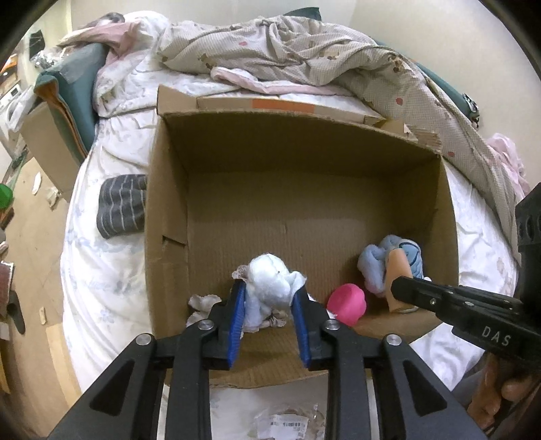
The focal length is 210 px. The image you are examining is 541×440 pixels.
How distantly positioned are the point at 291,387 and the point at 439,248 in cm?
22.7

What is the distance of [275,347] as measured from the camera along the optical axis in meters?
0.162

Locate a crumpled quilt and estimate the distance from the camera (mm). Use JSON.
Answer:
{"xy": [287, 51], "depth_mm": 460}

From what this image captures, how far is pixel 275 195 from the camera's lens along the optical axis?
23.2cm

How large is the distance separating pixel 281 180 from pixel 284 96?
15.66 inches

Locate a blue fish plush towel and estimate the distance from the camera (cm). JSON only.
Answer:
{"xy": [372, 269], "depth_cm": 20.4}

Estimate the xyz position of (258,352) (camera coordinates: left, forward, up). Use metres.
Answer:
(0.008, 0.155, -0.103)

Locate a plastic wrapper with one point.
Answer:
[284, 423]

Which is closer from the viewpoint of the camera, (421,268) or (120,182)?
(421,268)

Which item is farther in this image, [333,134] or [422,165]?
[422,165]

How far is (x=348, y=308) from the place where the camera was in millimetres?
185

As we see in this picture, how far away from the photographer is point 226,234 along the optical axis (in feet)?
0.708

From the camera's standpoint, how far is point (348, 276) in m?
0.230

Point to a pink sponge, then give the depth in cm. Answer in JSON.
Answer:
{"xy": [347, 303], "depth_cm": 18.8}

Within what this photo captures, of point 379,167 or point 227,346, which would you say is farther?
point 379,167

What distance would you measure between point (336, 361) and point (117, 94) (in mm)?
687

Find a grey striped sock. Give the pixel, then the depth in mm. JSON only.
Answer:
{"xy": [122, 205], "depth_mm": 220}

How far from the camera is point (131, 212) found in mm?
220

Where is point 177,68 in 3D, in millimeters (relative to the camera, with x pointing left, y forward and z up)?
(304, 488, 540)

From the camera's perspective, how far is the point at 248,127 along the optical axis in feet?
0.474

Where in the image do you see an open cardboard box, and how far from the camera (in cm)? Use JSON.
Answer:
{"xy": [237, 217], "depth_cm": 22.1}

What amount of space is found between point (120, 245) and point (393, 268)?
300 millimetres

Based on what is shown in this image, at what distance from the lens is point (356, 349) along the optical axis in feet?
0.202
